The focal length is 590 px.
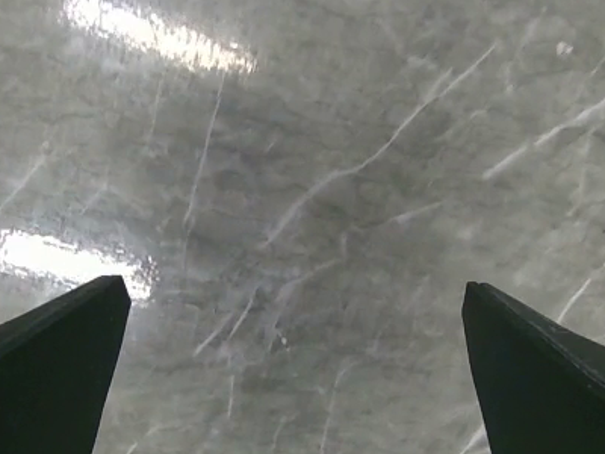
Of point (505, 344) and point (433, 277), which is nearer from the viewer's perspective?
point (505, 344)

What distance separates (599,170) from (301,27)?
0.154 metres

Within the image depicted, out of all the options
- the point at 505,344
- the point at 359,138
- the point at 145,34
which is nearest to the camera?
the point at 505,344

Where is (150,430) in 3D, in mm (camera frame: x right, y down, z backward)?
(-67, 90, -265)

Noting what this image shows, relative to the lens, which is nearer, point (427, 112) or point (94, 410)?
point (94, 410)

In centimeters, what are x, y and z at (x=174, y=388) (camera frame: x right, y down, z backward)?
(-5.6, 7.1, -26.2)

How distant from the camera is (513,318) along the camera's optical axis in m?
0.114

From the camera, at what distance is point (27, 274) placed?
24.2 cm

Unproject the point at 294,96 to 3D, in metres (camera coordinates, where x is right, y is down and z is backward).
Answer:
(-0.003, -0.054, -0.244)

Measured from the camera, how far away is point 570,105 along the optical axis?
0.265 metres

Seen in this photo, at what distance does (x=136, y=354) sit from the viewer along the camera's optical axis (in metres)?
0.256

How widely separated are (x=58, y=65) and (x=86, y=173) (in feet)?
0.139

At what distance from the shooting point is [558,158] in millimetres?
269

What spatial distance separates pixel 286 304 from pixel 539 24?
165 millimetres

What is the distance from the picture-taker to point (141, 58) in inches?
9.12

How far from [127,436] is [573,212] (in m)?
0.229

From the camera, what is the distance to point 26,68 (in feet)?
0.742

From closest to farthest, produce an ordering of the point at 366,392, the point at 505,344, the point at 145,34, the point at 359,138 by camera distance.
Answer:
the point at 505,344 → the point at 145,34 → the point at 359,138 → the point at 366,392

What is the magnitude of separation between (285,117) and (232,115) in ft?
0.071

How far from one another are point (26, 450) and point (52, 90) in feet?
0.538

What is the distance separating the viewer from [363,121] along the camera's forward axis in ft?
0.824

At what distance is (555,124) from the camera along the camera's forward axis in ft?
0.871

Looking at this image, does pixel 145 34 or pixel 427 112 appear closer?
pixel 145 34
